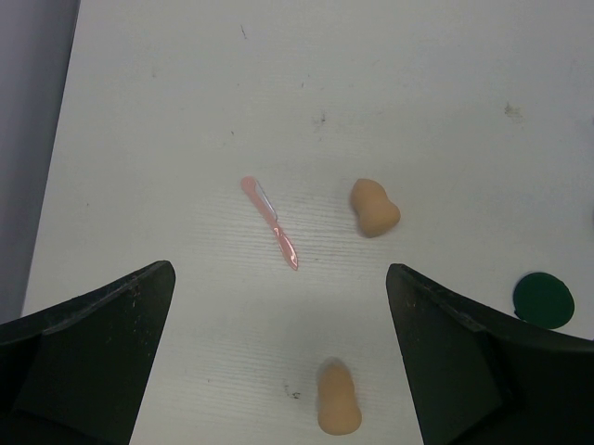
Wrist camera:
Query: depth from camera for the tan sponge located at (x=374, y=208)
Use cm.
Result: Looks like 32.7 cm.
Query: Is pixel (x=121, y=429) at less than 20 cm from the camera?
Result: Yes.
Query: What's the depth to the dark green disc located at (x=543, y=298) (cm)?
Result: The camera is 33.5 cm from the dark green disc located at (x=543, y=298).
Query: Say the depth of the pink stick located at (x=270, y=222). Use cm.
Result: Its depth is about 36.2 cm.
Query: Give an estimate of the distance between the tabletop located at (x=418, y=74) and the dark green disc located at (x=543, y=298). Use cm.
Result: Close to 25.2 cm.
Query: Is pixel (x=241, y=135) in excess of 70 cm from the lens?
Result: No.
